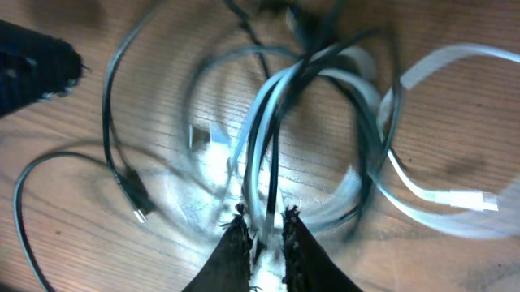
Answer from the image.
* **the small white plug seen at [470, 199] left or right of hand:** right
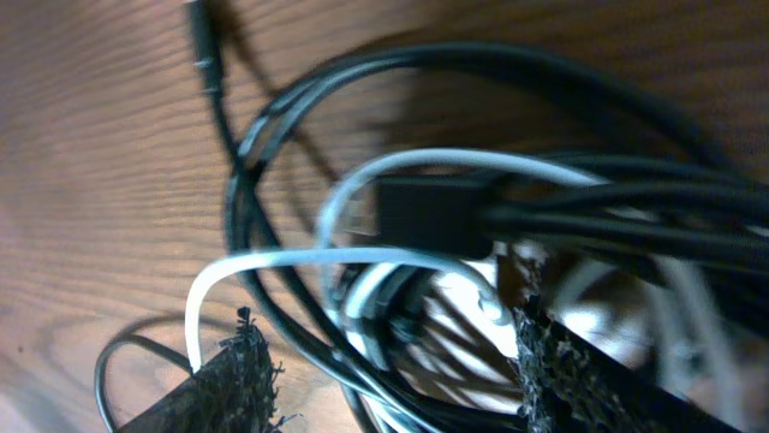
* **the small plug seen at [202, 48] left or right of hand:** left
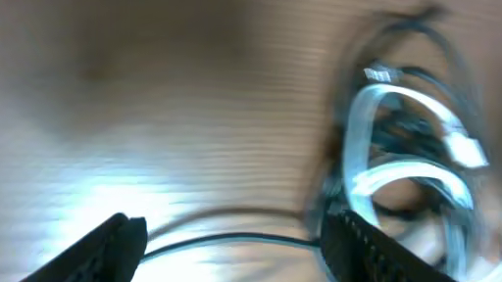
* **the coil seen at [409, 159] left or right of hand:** right
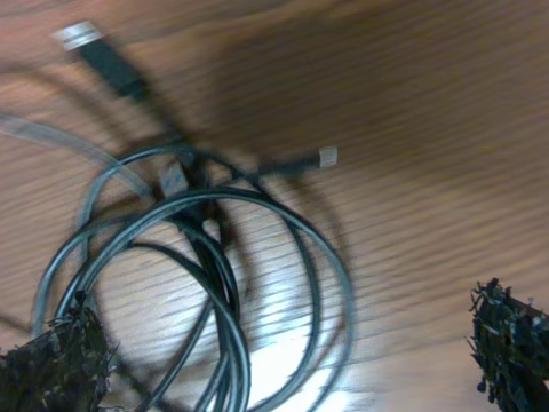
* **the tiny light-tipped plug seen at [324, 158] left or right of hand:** right
